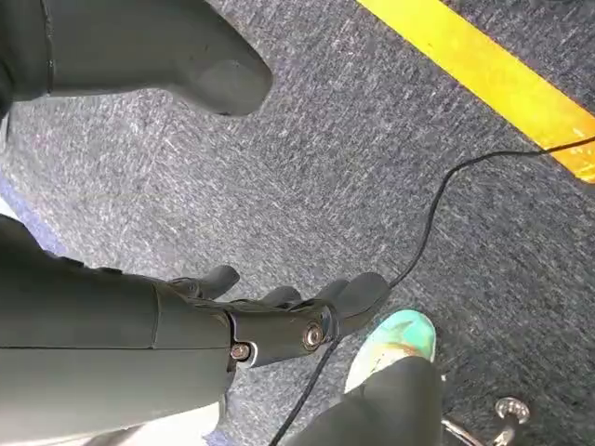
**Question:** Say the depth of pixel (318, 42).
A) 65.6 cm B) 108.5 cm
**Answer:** A

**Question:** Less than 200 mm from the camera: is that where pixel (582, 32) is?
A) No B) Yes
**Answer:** A

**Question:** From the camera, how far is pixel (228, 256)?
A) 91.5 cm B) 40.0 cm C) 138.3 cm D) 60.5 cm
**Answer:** A

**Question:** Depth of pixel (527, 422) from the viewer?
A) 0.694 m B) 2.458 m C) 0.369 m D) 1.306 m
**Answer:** A

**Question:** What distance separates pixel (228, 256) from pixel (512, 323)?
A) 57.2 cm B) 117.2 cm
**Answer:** A

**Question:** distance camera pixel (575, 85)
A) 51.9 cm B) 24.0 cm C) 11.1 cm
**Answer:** A

